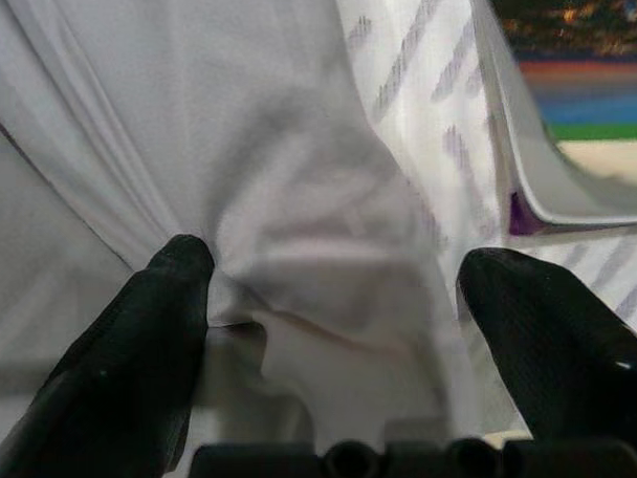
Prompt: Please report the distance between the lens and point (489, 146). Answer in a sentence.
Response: Point (489, 146) appears at a camera distance of 10.7 cm.

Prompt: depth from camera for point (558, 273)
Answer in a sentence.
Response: The distance from the camera to point (558, 273) is 7.8 cm.

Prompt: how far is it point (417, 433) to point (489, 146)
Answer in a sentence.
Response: Point (417, 433) and point (489, 146) are 7.0 cm apart.

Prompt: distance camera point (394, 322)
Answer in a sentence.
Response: Along the camera's viewing axis, point (394, 322) is 9.3 cm out.

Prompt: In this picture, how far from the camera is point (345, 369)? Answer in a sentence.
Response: Point (345, 369) appears at a camera distance of 9.2 cm.

